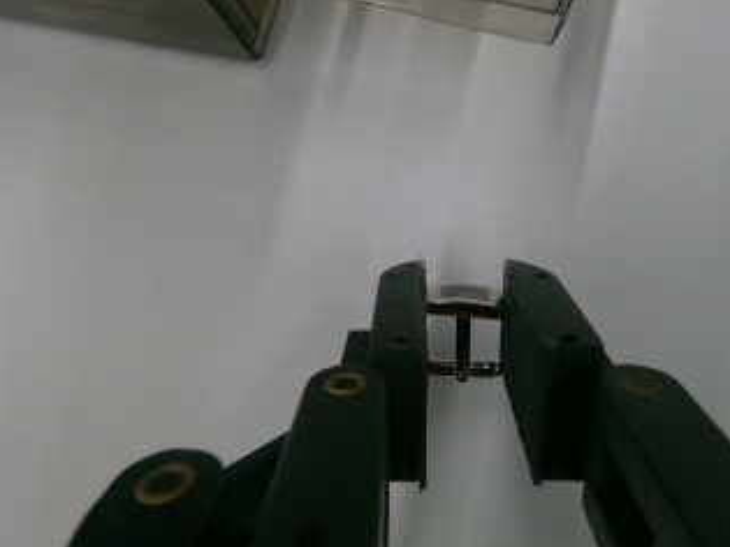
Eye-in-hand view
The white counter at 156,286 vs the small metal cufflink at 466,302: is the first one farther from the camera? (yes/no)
yes
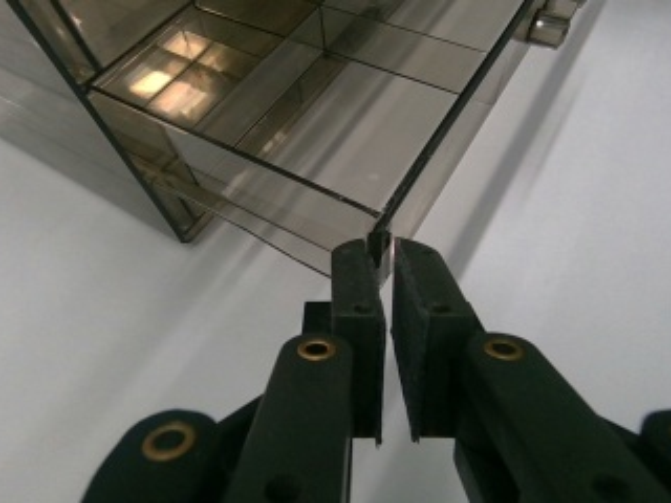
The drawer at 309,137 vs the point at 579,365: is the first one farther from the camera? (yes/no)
yes
